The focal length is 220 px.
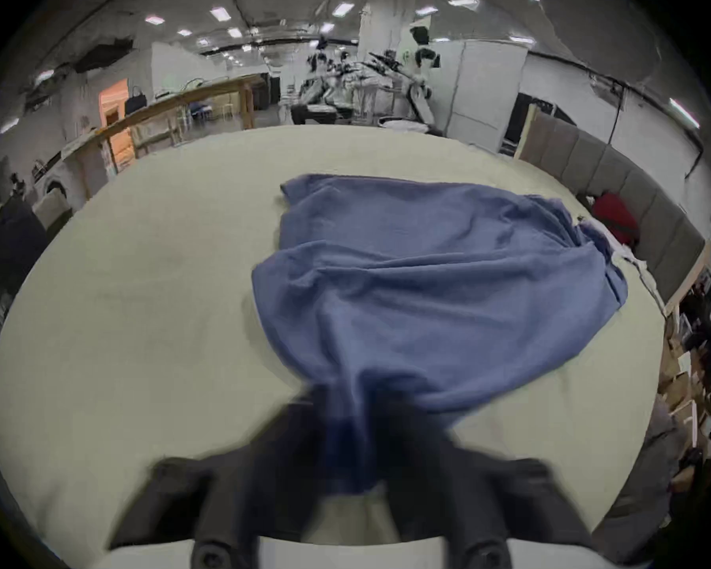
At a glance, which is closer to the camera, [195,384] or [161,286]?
[195,384]

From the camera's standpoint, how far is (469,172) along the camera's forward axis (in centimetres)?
45.1

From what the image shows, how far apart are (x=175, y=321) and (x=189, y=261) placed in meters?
0.069

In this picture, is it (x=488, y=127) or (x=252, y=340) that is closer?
(x=252, y=340)

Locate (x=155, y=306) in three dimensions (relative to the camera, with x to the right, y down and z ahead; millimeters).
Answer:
(-163, 16, 135)

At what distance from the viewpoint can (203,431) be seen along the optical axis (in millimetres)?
86

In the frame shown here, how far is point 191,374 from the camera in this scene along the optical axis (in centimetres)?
10.6

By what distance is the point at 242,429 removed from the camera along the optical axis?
0.301ft

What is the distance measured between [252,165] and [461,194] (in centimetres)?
36.3

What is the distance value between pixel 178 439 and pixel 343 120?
4760 millimetres

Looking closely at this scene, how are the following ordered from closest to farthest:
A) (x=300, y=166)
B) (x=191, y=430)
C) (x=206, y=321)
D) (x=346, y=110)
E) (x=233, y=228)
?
1. (x=191, y=430)
2. (x=206, y=321)
3. (x=233, y=228)
4. (x=300, y=166)
5. (x=346, y=110)

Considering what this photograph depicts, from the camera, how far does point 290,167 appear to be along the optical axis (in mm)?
346

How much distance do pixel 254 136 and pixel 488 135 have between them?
2882mm

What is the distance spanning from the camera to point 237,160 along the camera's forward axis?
383mm

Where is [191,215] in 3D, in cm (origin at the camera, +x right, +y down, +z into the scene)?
(-20.7, -8.9, 22.8)

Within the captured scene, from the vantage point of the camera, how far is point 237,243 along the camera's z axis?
0.634 ft

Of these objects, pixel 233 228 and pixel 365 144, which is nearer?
pixel 233 228

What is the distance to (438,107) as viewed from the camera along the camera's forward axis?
2600 millimetres

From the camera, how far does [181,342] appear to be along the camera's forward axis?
0.119m

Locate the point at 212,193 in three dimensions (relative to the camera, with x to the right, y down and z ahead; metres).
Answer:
(-0.210, -0.136, 0.272)

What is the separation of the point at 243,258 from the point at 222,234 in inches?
2.14

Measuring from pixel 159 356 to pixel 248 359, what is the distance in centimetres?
7.1

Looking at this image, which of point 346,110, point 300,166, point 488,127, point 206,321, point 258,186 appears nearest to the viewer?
point 206,321
